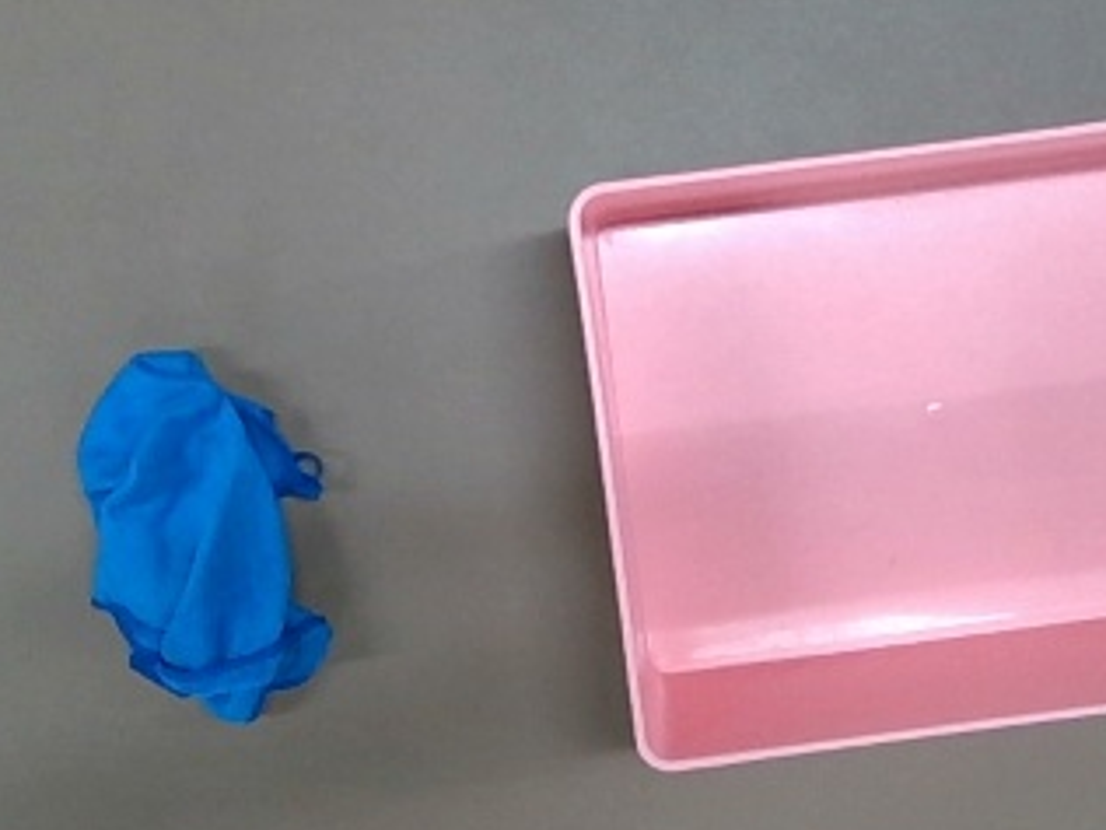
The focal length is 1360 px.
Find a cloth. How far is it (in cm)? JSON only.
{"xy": [187, 467], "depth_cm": 59.7}
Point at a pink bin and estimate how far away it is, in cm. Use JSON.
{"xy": [988, 432], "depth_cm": 63.5}
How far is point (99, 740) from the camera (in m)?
0.656
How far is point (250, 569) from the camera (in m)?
0.605
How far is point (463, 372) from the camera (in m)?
0.632
